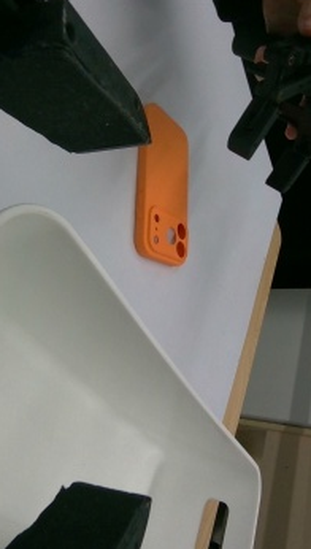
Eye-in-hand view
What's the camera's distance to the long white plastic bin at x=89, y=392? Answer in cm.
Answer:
It's roughly 24.2cm from the lens.
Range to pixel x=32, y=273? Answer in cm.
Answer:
Depth: 15.5cm.
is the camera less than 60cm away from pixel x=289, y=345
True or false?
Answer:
false
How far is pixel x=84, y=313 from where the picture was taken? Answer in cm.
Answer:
16.6cm.
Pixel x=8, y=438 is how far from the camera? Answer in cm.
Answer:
Maybe 19.5cm.
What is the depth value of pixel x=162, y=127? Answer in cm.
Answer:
34.3cm from the camera.
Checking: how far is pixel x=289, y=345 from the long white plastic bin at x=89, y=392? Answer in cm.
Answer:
I'd say 154.2cm.
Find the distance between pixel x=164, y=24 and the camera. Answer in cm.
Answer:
That's 38.2cm.
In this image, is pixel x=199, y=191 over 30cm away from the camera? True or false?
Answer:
true
